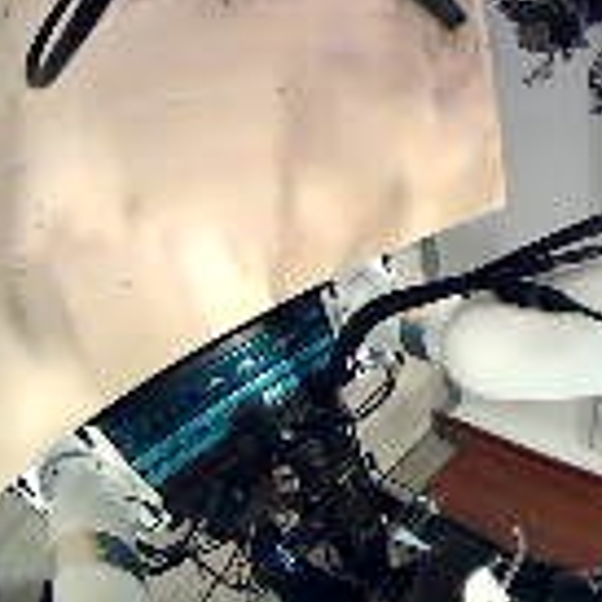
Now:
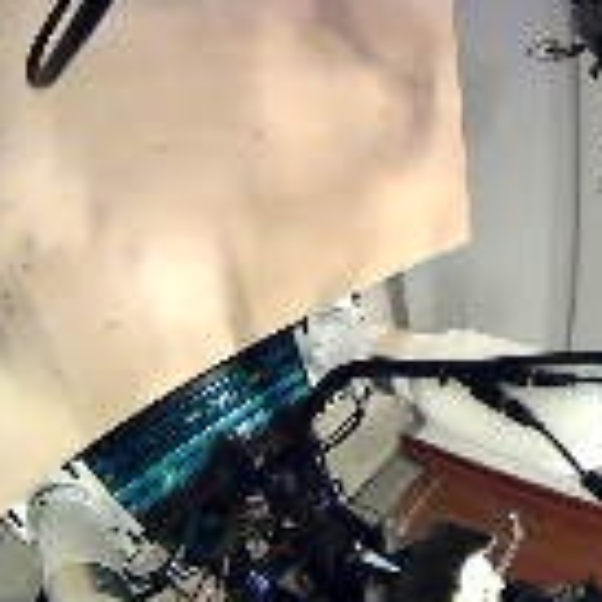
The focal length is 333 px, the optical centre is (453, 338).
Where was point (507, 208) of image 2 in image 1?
[542, 178]
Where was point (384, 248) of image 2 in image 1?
[415, 211]
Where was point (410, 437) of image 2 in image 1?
[445, 415]
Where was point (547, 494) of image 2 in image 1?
[581, 475]
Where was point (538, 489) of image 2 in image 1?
[572, 469]
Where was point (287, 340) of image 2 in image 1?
[315, 303]
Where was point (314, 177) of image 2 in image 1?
[338, 137]
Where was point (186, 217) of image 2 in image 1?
[205, 177]
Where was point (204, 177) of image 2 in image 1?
[223, 137]
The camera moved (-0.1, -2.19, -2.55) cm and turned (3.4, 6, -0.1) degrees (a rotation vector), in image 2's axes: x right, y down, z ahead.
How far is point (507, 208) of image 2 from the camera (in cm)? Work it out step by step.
Match in image 1: (542, 178)
Lens distortion: too large to triangulate
Depth ≈ 112.1 cm
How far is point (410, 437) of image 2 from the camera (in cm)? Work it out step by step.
Match in image 1: (445, 415)
Lens distortion: small
Without the rotation = (445, 415) rotated by (-3.4, -6, 0.1) degrees = (409, 437)
Shift in x = 409 - 410 = -1 px, too small to triangulate
Depth ≈ 184.1 cm
